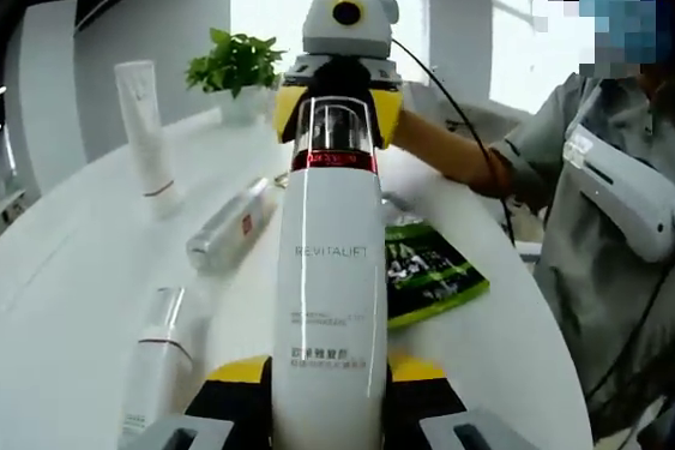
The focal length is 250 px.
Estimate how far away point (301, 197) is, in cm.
9.5
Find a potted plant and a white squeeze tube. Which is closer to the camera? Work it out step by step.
Potted plant: pixel (237, 66), depth ~ 67.8 cm
White squeeze tube: pixel (330, 300), depth ~ 8.2 cm
Comparison: 8.2 < 67.8
Answer: white squeeze tube
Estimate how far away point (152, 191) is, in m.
0.241
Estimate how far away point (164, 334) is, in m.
0.110
